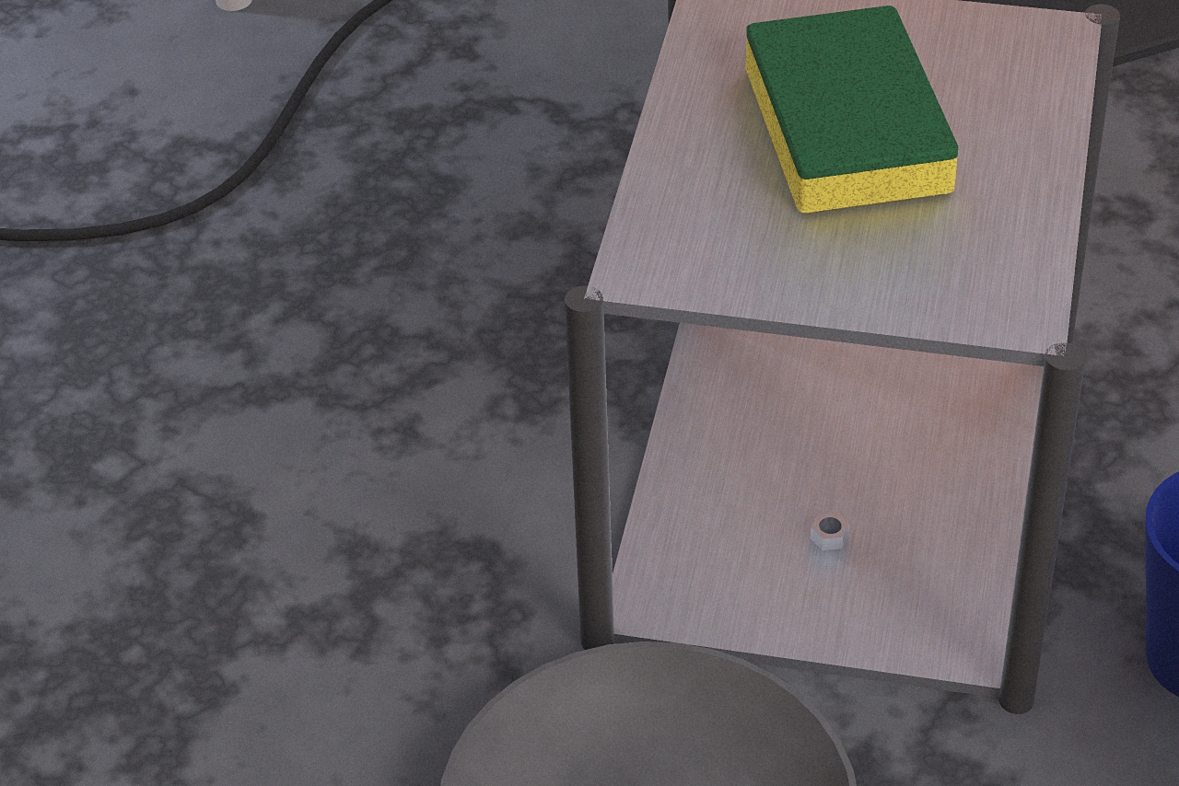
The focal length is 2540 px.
Prompt: Looking at this photo, is the sponge @ [849, 109] farther from the camera than the surface at [1114, 248]? Return a boolean.
Response: false

Prompt: Distance, the nut @ [832, 524] to the surface at [1122, 15]? No need to be exact. Answer in a sentence.
Response: The segment joining the nut @ [832, 524] and the surface at [1122, 15] has a length of 0.4 m.

Prompt: Distance of the nut @ [832, 524] from the lens? No need to be exact. Answer in a sentence.
Response: The distance between the camera and the nut @ [832, 524] comes out to 1.2 m.

Prompt: Camera distance of the surface at [1122, 15]? No need to be exact. Answer in a sentence.
Response: The picture puts the surface at [1122, 15] at a depth of 1.5 m.

Prompt: The surface at [376, 226] closer than the surface at [990, 6]? Return a boolean.
Response: false

Prompt: Estimate the true distance between the sponge @ [849, 109] and the surface at [784, 677]. No need to be exact. Answer in a sentence.
Response: The distance from the sponge @ [849, 109] to the surface at [784, 677] is 0.3 m.

Prompt: Find the distance between the surface at [834, 757] and the camera. No need to be exact. Answer in a sentence.
Response: The camera sees the surface at [834, 757] at a depth of 1.1 m.

